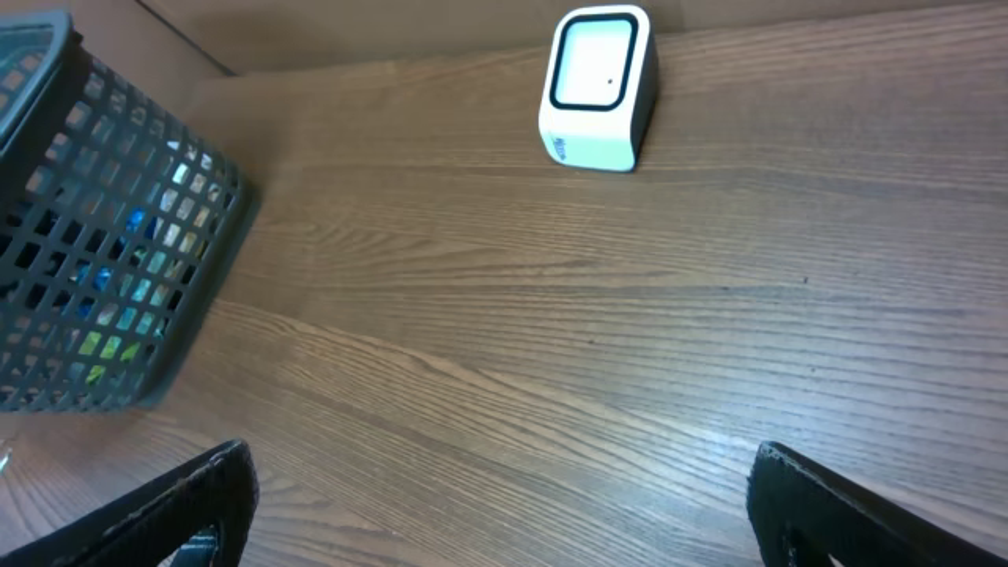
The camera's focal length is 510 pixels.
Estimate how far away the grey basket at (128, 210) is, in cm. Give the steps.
Physical size ≈ 38.1 cm
Edge pixels: (126, 82), (126, 405)
Apparent size = 405 - 82 = 323 px
Distance = focal length · physical size / apparent size = 510 · 38.1 / 323 = 60.2 cm
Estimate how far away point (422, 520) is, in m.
0.451
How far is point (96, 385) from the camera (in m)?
0.588
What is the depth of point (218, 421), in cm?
60.8
